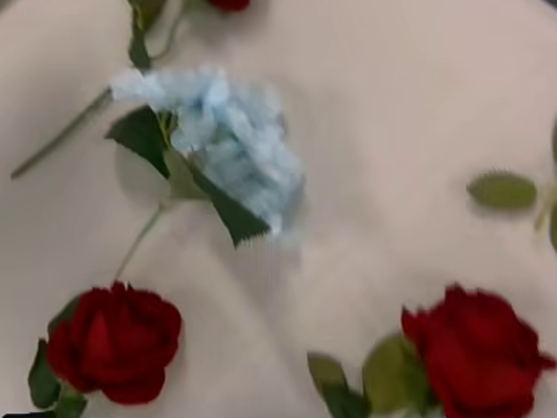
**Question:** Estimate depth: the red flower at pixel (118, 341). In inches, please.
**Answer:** approximately 15.0 in

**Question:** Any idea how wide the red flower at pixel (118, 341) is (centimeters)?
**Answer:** approximately 8.6 cm

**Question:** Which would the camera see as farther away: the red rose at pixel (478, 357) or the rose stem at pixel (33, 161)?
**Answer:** the rose stem

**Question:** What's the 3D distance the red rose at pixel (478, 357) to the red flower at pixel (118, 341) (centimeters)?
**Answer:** approximately 23.4 cm

